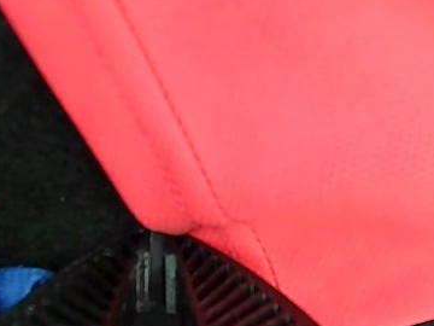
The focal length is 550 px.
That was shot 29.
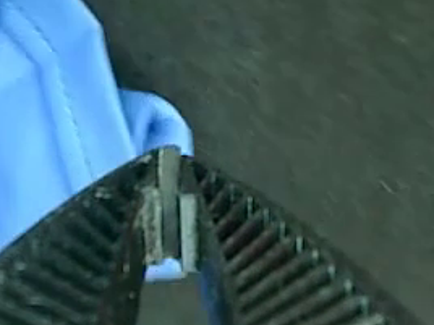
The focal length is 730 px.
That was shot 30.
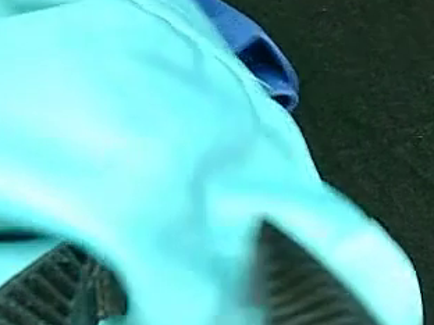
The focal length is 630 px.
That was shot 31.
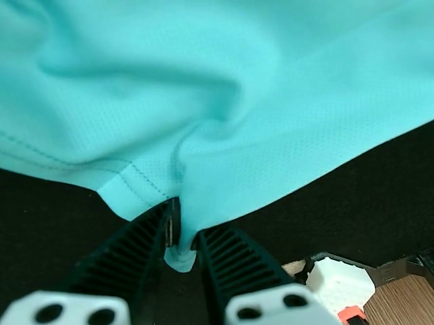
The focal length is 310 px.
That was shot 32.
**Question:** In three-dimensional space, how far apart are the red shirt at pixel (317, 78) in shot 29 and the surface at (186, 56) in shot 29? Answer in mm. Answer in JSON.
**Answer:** {"answer_mm": 28}

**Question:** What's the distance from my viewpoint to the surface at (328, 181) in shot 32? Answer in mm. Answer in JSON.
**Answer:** {"answer_mm": 158}

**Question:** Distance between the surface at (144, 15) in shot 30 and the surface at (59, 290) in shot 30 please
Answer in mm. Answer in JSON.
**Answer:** {"answer_mm": 88}

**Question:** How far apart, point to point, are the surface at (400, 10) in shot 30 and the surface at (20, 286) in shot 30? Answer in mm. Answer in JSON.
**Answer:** {"answer_mm": 114}

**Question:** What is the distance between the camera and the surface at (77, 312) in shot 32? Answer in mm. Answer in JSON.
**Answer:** {"answer_mm": 68}

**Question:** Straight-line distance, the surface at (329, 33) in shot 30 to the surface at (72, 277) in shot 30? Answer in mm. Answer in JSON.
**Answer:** {"answer_mm": 99}

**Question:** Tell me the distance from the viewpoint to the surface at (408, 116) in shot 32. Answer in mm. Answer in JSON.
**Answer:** {"answer_mm": 124}

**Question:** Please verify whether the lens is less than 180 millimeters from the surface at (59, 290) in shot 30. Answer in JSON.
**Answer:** {"answer": true}

